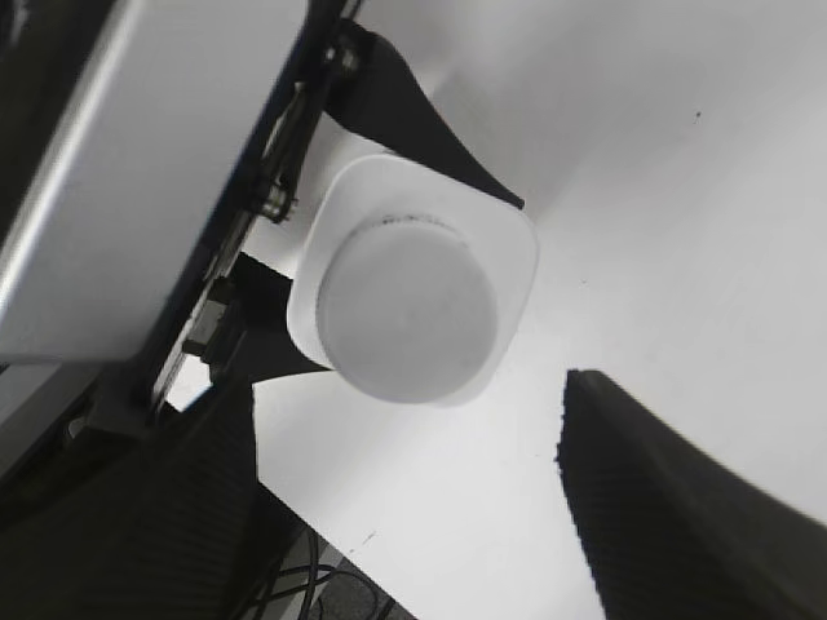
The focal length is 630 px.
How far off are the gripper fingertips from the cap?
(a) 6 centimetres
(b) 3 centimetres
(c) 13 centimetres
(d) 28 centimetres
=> b
